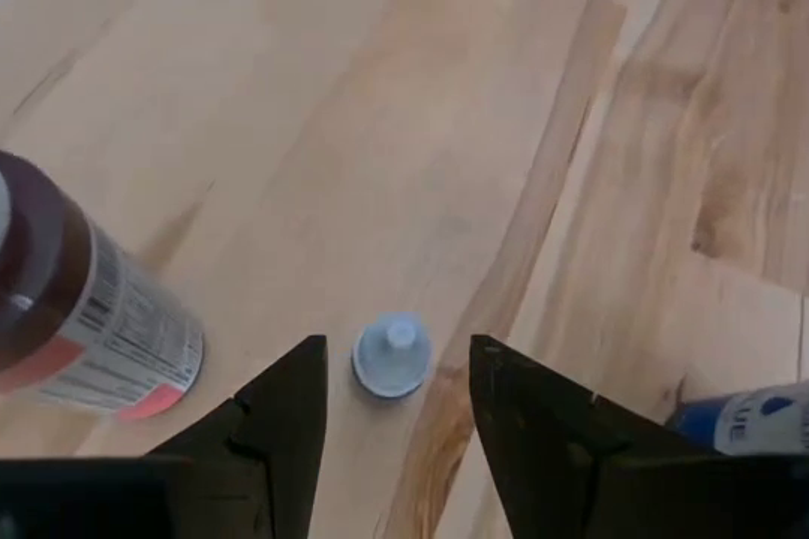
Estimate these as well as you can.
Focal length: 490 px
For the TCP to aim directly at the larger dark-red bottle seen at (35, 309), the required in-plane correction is 55 mm to the left and 27 mm up.
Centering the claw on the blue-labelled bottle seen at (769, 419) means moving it 76 mm to the right and 10 mm down.
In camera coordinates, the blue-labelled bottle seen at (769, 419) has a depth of 101 mm.
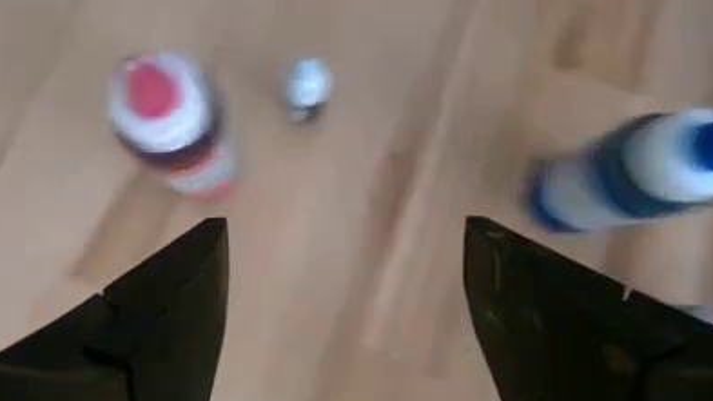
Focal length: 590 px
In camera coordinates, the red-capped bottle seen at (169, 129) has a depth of 170 mm.
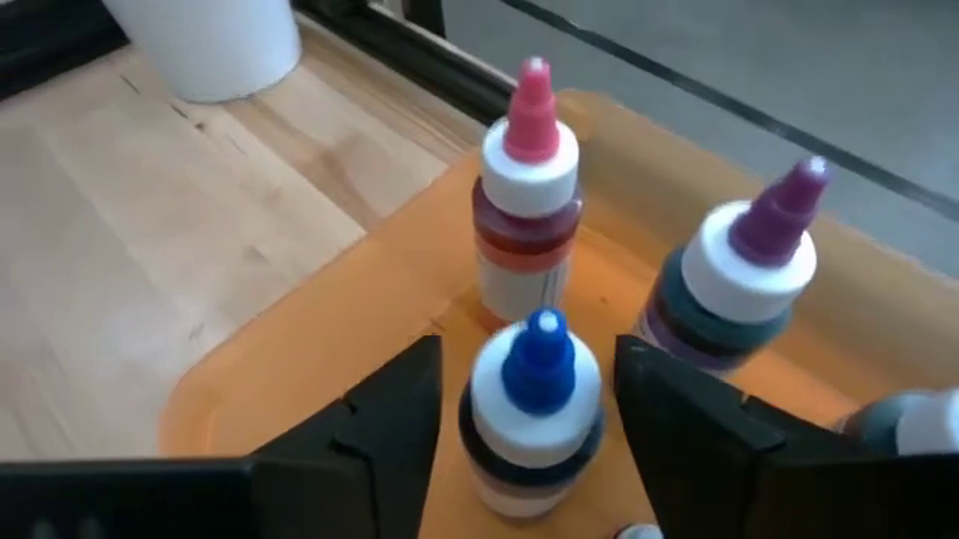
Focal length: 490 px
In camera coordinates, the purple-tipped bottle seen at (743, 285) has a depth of 113 mm.
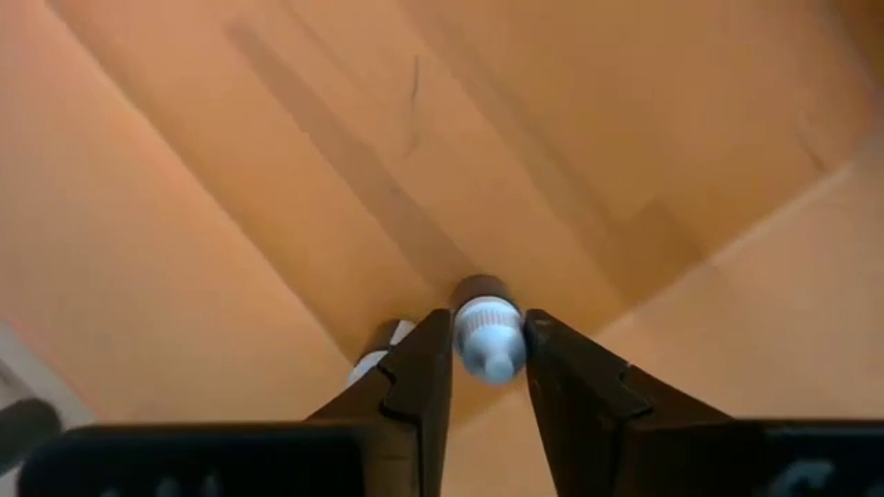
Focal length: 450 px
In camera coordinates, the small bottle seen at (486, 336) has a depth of 97 mm.
